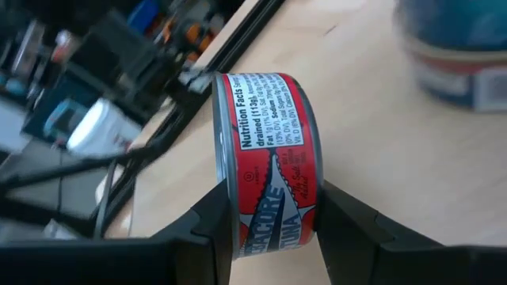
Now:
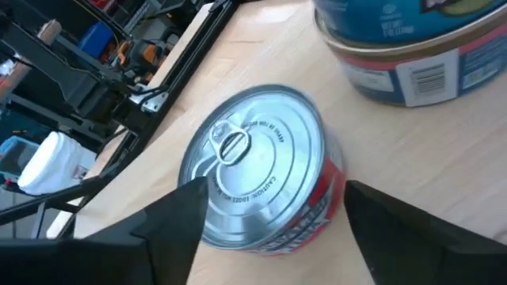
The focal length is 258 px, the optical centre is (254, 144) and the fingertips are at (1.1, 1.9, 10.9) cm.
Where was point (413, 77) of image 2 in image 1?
[492, 83]
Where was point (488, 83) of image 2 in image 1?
out of view
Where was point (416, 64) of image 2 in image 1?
[499, 72]
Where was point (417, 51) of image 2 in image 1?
[504, 59]
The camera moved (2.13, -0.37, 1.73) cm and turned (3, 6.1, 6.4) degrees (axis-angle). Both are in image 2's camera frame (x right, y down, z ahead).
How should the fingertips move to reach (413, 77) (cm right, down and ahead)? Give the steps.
In image 1: (492, 83)
Lens distortion: small
With the camera's turn undone = (492, 83) rotated by (-3, -6.1, -6.4) degrees = (437, 79)
Disparity in x = 437 - 413 = 24 px
Pixels from centre = 437 - 254 = 183 px
Depth = (focal length · move right - pixels from centre · move ahead) / disparity = (258 · 2.13 - 183 · 1.73) / 24 = (549.54 - 316.59) / 24 = 232.95 / 24 = 9.7 cm
Right of the camera = (x - centre x) · depth / focal length = (413 - 254) · 9.7 / 258 = 6.0 cm
Down from the camera = (y - centre y) · depth / focal length = (77 - 144) · 9.7 / 258 = -2.5 cm
Offset = (right, down, depth) - fingertips = (6.0, -2.5, 9.7) - (1.1, 1.9, 10.9) = (4.9, -4.4, -1.2) cm
Between the fingers? no
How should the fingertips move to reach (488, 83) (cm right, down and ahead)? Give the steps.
In image 1: out of view, so can't triangulate
Estimated depth ≈ 10.9 cm
Right of the camera = (x - centre x) · depth / focal length = (488 - 254) · 10.9 / 258 = 9.9 cm
Down from the camera = (y - centre y) · depth / focal length = (83 - 144) · 10.9 / 258 = -2.6 cm
Offset = (right, down, depth) - fingertips = (9.9, -2.6, 10.9) - (1.1, 1.9, 10.9) = (8.8, -4.5, 0.0) cm
Between the fingers? no
